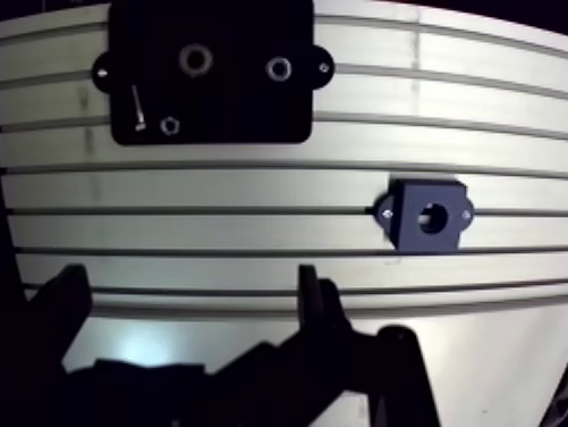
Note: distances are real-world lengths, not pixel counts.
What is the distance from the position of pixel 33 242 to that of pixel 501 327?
612 mm

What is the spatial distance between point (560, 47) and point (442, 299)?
1.140ft

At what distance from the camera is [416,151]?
45.0cm

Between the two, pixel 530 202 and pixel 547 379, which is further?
pixel 547 379

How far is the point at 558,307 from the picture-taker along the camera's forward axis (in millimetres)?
520

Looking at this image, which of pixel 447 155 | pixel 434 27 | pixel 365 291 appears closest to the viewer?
pixel 434 27

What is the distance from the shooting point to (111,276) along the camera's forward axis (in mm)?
478

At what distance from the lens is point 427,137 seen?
1.462ft

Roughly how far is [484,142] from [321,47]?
212mm

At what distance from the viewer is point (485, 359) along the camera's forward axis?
1.771 feet

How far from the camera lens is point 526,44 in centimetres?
41.8

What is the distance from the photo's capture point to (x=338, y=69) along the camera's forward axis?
16.66 inches

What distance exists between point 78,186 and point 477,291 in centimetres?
49.8

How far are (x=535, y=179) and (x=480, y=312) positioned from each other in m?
0.184

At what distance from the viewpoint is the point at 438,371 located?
54.1cm

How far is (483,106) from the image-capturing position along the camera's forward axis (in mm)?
436

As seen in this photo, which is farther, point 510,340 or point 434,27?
point 510,340

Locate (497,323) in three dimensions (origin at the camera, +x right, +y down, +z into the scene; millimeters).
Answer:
(287, 145, 521)

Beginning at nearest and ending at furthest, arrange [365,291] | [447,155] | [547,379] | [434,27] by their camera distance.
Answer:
[434,27] < [447,155] < [365,291] < [547,379]

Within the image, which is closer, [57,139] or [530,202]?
[57,139]

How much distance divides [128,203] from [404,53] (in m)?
0.332

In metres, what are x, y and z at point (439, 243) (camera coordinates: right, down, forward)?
(0.172, 0.032, 0.459)

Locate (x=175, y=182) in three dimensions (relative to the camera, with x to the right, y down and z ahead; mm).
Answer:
(-114, -33, 447)
